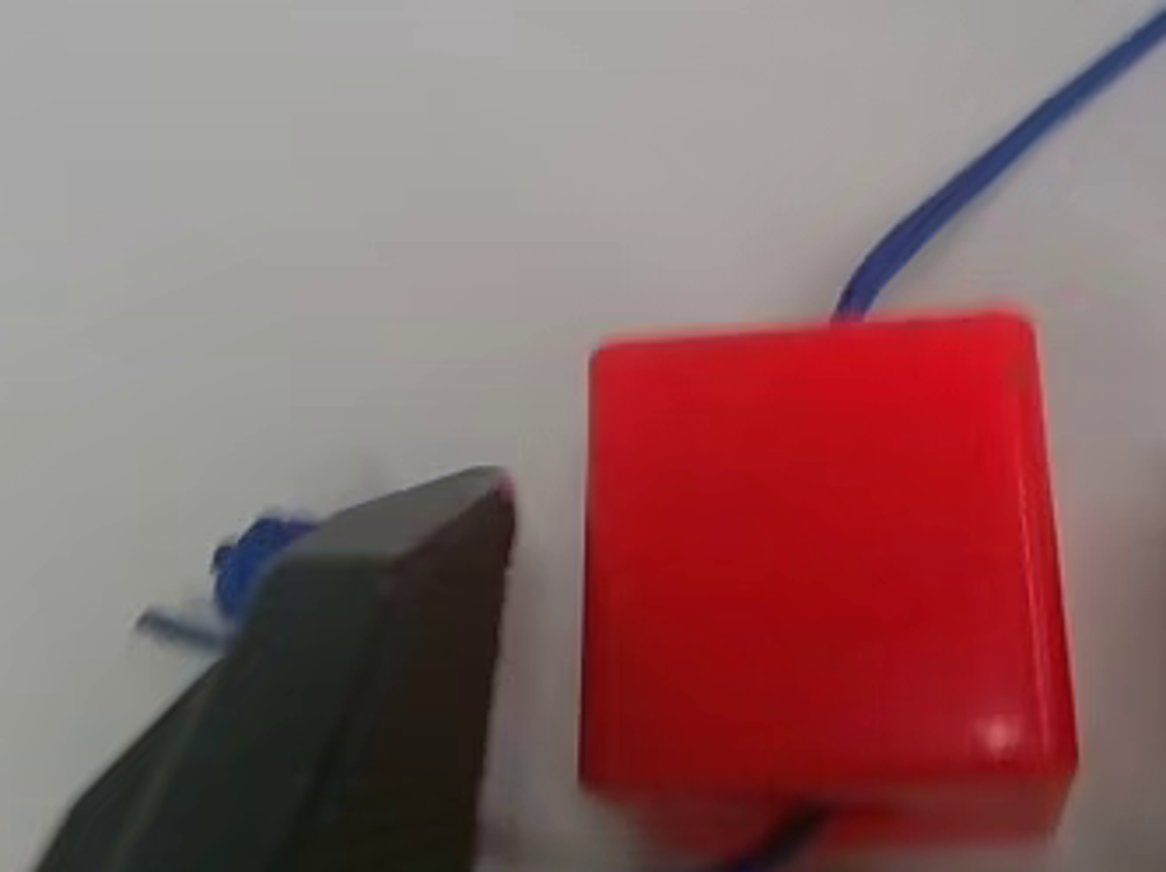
teleop here, will the red block located at 824,551 fit between the pads at 60 mm open? Write 1 for yes and 0 for no.
1
